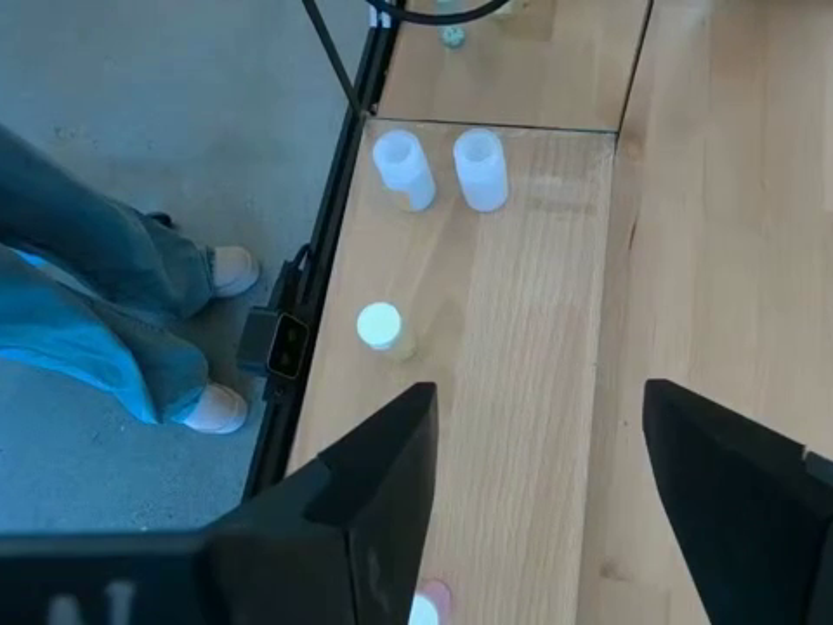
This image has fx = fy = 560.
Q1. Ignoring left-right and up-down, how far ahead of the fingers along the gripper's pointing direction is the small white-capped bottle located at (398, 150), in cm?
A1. About 28.3 centimetres

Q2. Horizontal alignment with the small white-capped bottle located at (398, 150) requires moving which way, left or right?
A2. Left

